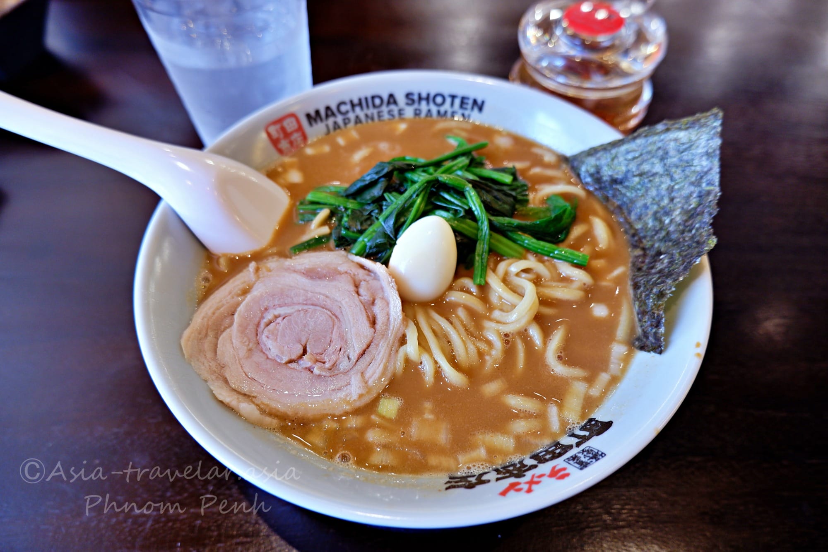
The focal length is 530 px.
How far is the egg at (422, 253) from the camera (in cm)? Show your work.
Opposite edges: (422, 217), (422, 302)
Actual size ≈ 3.2 cm
Size in the image = 302 - 217 = 85 px
Depth = focal length × actual size / size in the image = 530 × 3.2 / 85 = 20.0 cm
